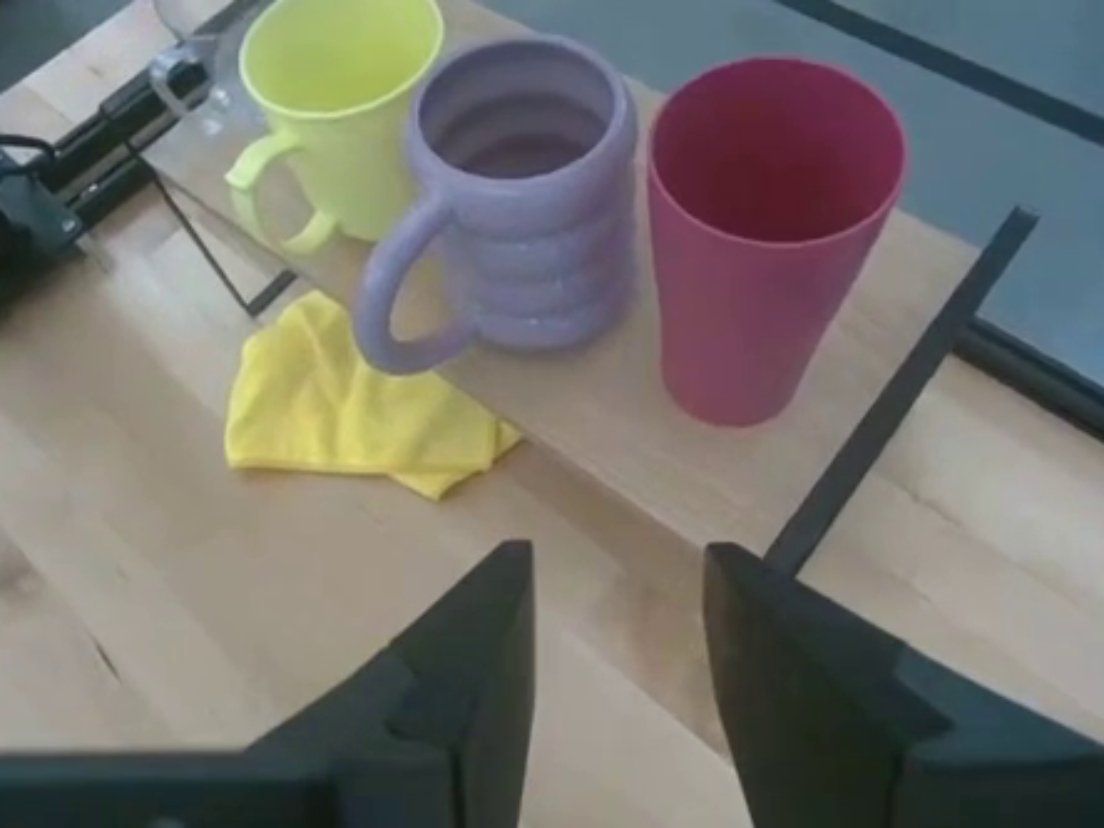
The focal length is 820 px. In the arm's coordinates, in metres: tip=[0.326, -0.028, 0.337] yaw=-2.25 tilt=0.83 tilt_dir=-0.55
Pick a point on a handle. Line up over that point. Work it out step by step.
Handle: at (399, 356)
Going straight down, the gripper lands at: (679, 784)
Error right in the image ≈ -0.097 m
Error up in the image ≈ 0.143 m
Image right, in the arm's axes = (cos(yaw), sin(yaw)) = (cos(-2.25), sin(-2.25)) = (-0.628, -0.778)
Image up, in the arm's axes = (-sin(yaw), cos(yaw)) = (0.778, -0.628)
Move = error right * image right + error up * image up = -0.097 * (-0.628, -0.778) + 0.143 * (0.778, -0.628) = (0.172, -0.014) m
Goal = tip + move = (0.326, -0.028) + (0.172, -0.014) = (0.498, -0.042) m
Distance to move = sqrt(0.172^2 + (-0.014)^2) = 0.173 m
Already lined up (within 0.02 m)? 0.173 >= 0.02, so no
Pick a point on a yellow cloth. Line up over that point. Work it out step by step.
Yellow cloth: at (326, 418)
Going straight down, the gripper lands at: (679, 784)
Error right in the image ≈ -0.208 m
Error up in the image ≈ 0.215 m
Image right, in the arm's axes = (cos(yaw), sin(yaw)) = (cos(-2.25), sin(-2.25)) = (-0.628, -0.778)
Image up, in the arm's axes = (-sin(yaw), cos(yaw)) = (0.778, -0.628)
Move = error right * image right + error up * image up = -0.208 * (-0.628, -0.778) + 0.215 * (0.778, -0.628) = (0.298, 0.027) m
Goal = tip + move = (0.326, -0.028) + (0.298, 0.027) = (0.624, -0.001) m
Distance to move = sqrt(0.298^2 + 0.027^2) = 0.299 m
Already lined up (within 0.02 m)? 0.299 >= 0.02, so no
